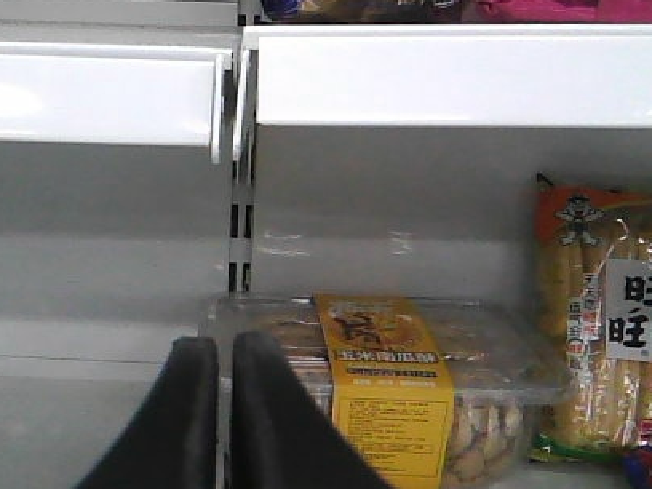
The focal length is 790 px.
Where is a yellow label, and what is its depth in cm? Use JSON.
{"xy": [381, 390], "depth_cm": 48.1}
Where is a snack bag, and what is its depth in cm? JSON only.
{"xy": [630, 326], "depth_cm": 56.0}
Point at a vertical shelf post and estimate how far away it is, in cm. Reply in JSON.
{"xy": [237, 174], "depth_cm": 62.6}
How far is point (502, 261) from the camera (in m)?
0.628
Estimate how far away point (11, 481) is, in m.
0.533
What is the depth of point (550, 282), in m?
0.576
